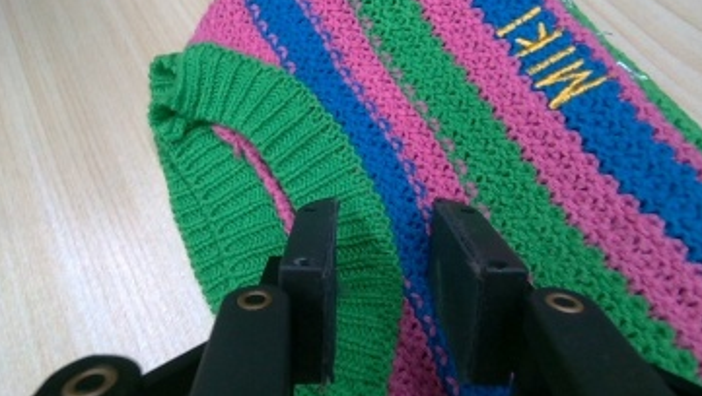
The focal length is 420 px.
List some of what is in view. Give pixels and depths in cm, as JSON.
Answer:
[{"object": "striped knit garment", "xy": [514, 115], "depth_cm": 9.9}]

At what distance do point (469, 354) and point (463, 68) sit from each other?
0.068 m

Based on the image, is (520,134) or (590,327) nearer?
(590,327)

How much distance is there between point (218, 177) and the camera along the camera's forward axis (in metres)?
0.111

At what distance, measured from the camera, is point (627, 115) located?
9.5 centimetres

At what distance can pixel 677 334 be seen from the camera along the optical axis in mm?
82

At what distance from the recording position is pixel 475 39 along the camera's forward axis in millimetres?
107

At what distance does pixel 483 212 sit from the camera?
95 mm

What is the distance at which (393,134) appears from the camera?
10.2 cm

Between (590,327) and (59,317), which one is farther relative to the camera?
(59,317)

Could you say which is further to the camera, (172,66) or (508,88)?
(172,66)

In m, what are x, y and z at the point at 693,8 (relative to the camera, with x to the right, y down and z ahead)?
(0.120, -0.067, 0.151)

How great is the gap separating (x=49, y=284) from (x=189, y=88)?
7.0 cm

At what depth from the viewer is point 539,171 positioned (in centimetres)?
9.5

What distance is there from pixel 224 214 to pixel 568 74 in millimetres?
89

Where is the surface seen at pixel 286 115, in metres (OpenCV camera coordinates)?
(-0.017, -0.022, 0.111)

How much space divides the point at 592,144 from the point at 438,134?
0.109ft

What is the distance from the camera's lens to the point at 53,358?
0.368 ft
